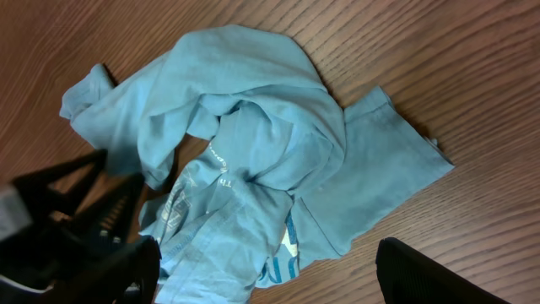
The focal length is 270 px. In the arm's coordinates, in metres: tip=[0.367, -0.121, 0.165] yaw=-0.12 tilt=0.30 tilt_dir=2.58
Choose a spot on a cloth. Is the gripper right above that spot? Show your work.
Cloth: pixel (306, 168)
Where the gripper would land: (315, 142)
Offset right in the image ≈ -0.006 m
Offset up in the image ≈ -0.024 m
Image right, in the arm's axes = (cos(yaw), sin(yaw)) = (cos(-0.12), sin(-0.12)) = (0.993, -0.120)
Image up, in the arm's axes = (-sin(yaw), cos(yaw)) = (0.120, 0.993)
Move = offset right × image right + offset up × image up = -0.006 × (0.993, -0.120) + (-0.024) × (0.120, 0.993) = (-0.009, -0.023) m
Goal = tip + move = (0.367, -0.121) + (-0.009, -0.023) = (0.358, -0.144) m
Length of the move = √((-0.009)² + (-0.023)²) = 0.025 m
Lined up (within 0.02 m)? 0.025 ≥ 0.02, so no
